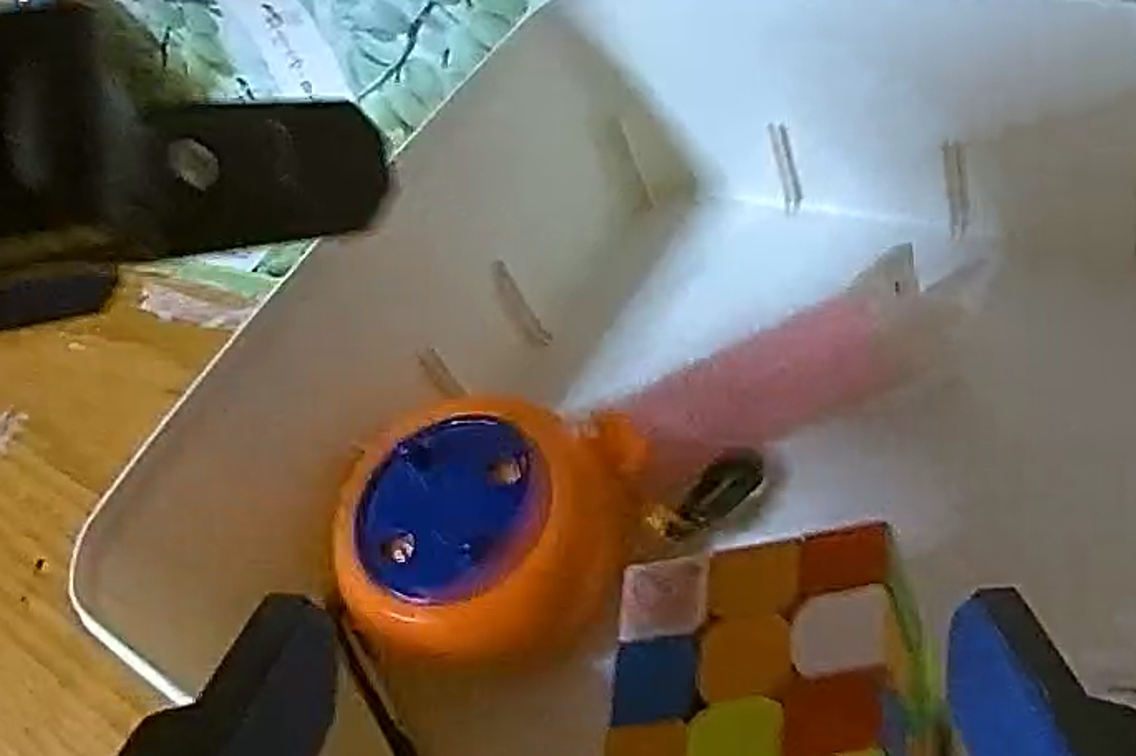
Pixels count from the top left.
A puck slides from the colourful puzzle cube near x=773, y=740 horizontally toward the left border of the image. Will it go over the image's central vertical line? Yes.
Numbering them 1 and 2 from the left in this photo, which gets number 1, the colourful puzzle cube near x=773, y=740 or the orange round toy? The orange round toy.
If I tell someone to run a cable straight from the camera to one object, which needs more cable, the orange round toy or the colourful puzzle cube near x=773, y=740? The orange round toy.
